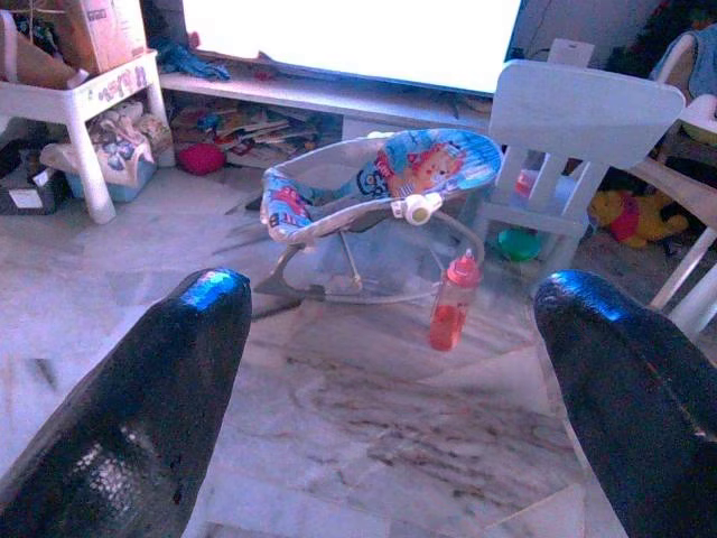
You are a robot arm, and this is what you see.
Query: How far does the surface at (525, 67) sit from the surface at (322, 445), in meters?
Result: 0.857
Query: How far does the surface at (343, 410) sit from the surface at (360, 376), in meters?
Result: 0.095
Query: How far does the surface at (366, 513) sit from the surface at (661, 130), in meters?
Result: 0.940
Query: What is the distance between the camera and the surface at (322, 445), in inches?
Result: 34.8
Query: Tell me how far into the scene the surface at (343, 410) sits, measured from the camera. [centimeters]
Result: 94.2
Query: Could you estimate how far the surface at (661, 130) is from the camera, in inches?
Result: 36.3
